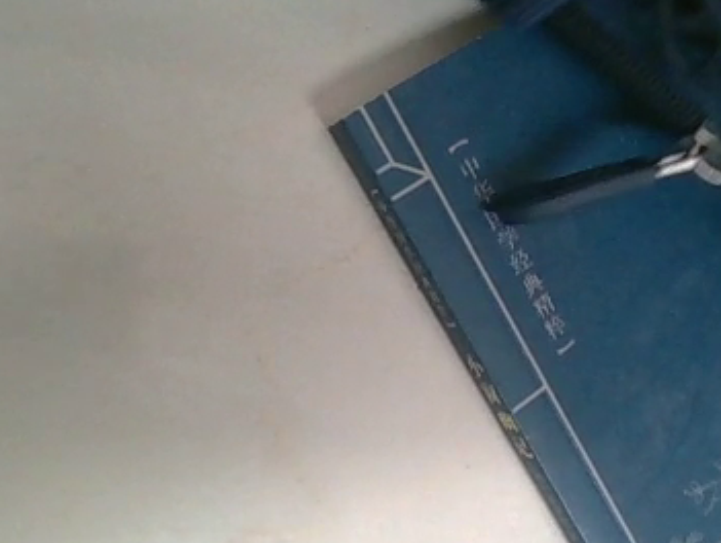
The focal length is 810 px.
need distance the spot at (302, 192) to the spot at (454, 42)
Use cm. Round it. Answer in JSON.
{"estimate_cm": 4}
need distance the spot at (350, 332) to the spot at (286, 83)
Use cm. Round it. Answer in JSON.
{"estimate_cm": 5}
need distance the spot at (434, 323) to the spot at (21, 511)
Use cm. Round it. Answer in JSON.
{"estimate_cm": 8}
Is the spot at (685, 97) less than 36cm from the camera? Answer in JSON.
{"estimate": true}
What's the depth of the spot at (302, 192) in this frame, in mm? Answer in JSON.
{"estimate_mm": 154}
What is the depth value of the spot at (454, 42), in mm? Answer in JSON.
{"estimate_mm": 165}
